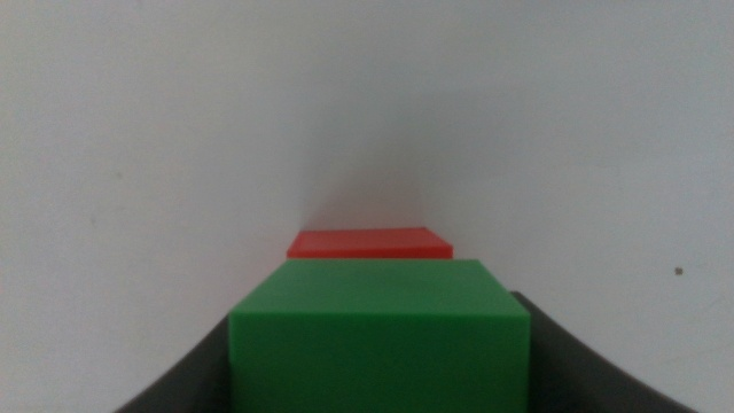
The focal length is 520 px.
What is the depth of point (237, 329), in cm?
9.6
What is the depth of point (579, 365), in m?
0.085
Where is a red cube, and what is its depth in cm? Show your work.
Position in the image: (369, 243)
Edges: (291, 243), (450, 243)
Size in pixels = 450 - 291 = 159 px
Physical size ~ 5.9 cm
Depth = focal length * physical size / size in pixels = 520 * 5.9 / 159 = 19.3 cm
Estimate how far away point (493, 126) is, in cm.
20.5
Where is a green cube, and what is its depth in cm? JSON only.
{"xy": [379, 334], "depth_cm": 9.4}
